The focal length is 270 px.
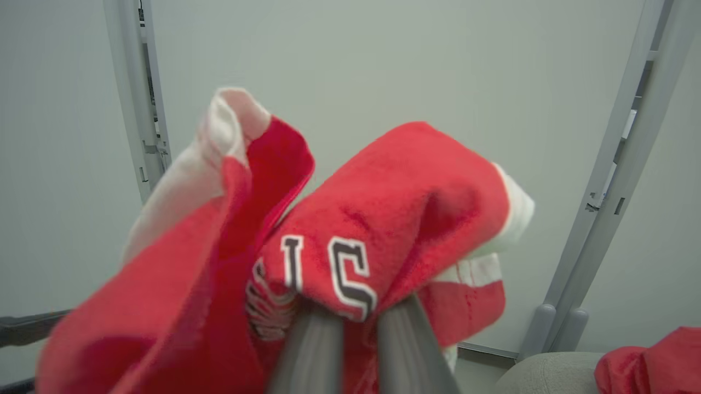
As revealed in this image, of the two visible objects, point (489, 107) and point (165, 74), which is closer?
point (489, 107)

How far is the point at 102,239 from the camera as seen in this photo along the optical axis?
53.9 centimetres

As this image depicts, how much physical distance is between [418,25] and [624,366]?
556 mm

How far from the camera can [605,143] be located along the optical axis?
477 millimetres

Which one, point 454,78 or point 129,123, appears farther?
point 129,123

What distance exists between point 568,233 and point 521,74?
0.333 meters

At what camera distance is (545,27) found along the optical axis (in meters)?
0.440

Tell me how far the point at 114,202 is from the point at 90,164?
3.63 inches

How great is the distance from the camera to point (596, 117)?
18.40 inches

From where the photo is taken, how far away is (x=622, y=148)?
0.475 m

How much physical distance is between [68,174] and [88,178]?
34mm

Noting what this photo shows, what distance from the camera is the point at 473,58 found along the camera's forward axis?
481 millimetres

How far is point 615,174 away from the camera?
1.610 feet

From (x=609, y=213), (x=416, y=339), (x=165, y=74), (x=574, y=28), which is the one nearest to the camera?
(x=416, y=339)

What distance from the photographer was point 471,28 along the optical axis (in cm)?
46.4

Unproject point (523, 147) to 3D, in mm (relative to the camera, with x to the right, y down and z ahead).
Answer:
(334, -94, 511)

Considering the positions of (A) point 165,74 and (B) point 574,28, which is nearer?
(B) point 574,28

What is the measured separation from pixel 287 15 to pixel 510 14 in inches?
16.00

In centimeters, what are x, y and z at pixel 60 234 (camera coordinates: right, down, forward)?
(-52.7, 7.0, 46.3)

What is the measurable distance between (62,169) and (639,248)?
1.102m

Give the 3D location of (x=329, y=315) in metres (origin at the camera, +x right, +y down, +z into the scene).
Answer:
(-0.005, 0.029, 0.065)

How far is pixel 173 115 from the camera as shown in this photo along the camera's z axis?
0.662 metres

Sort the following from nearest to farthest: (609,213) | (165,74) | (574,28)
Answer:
(574,28) < (609,213) < (165,74)
